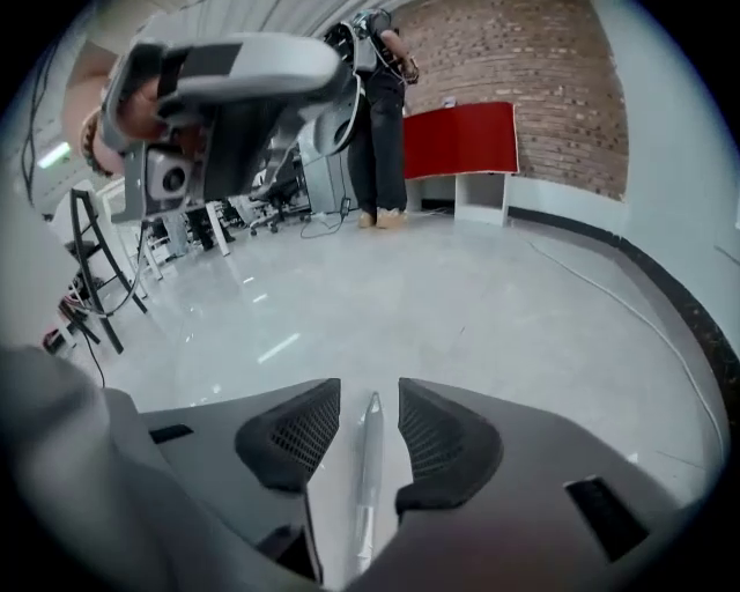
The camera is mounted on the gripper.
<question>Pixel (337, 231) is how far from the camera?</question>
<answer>It's roughly 103.3 cm from the lens.</answer>
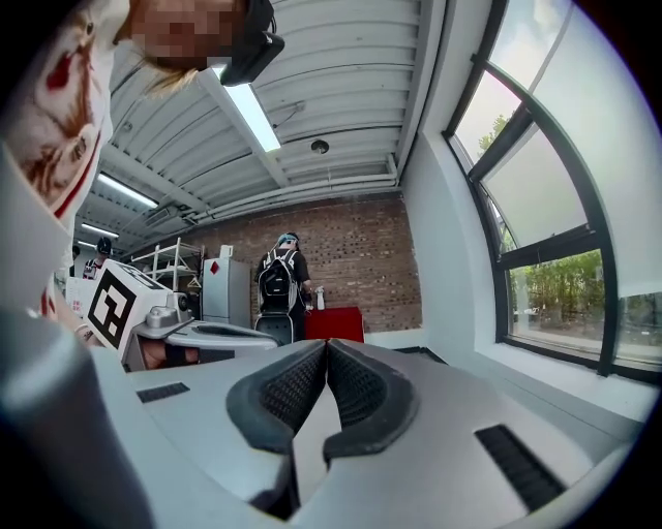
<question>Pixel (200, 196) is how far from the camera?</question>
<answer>It's roughly 251.1 cm from the lens.</answer>
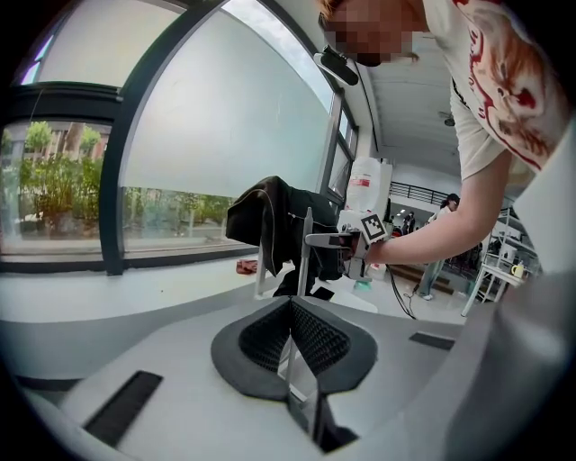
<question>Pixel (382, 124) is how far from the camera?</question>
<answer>It's roughly 213.5 cm from the lens.</answer>
